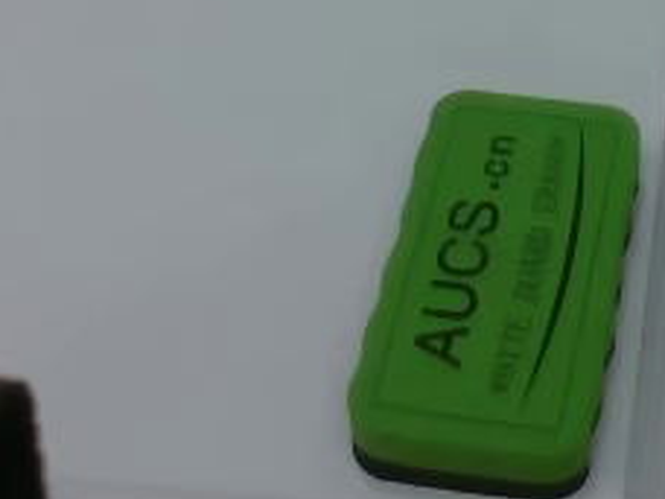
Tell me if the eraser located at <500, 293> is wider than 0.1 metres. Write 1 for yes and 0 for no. 0
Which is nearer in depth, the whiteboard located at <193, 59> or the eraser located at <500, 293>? the eraser
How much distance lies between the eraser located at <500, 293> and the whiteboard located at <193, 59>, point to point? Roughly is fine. approximately 5 inches
